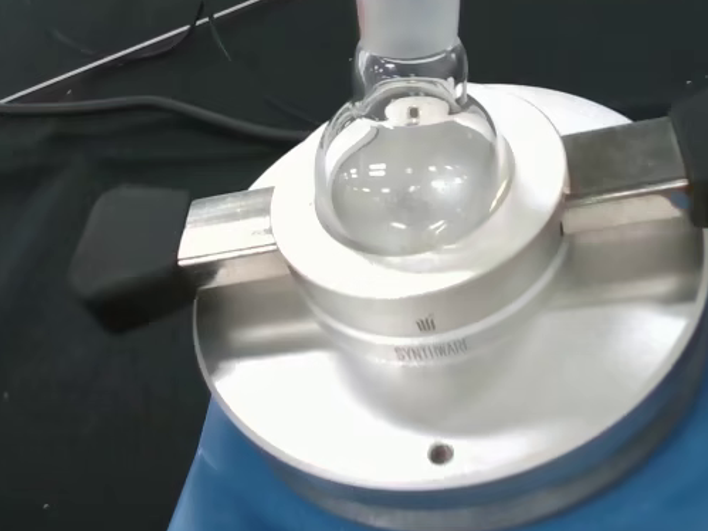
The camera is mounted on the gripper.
[request] Which has the larger distance to the camera, point (410,85) or point (686,37)?
[reply] Point (686,37)
[request] For point (30,176) and point (344,494), which is farther from the camera?
[reply] Point (30,176)
[request] Pick the nearer of point (266,207) and point (85,352).
[reply] Point (266,207)
